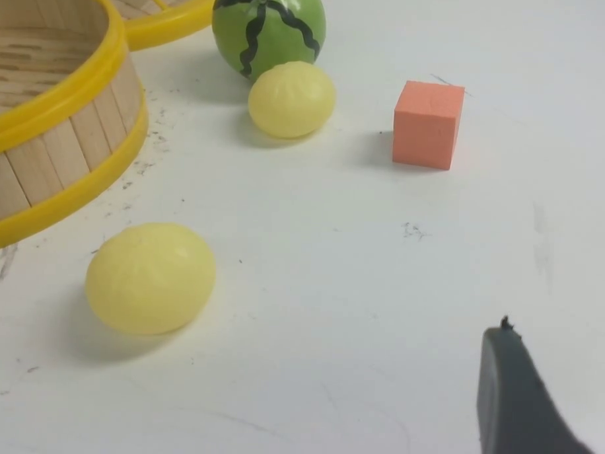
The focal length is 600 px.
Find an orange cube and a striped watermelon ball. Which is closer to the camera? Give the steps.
Orange cube: at (428, 109), depth ≈ 32.3 cm
Striped watermelon ball: at (267, 8), depth ≈ 36.3 cm
Comparison: 32.3 < 36.3
Closer: orange cube
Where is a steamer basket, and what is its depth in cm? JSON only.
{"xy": [23, 125], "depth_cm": 28.7}
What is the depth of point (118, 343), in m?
0.267
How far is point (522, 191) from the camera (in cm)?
32.7
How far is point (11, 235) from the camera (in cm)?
31.4
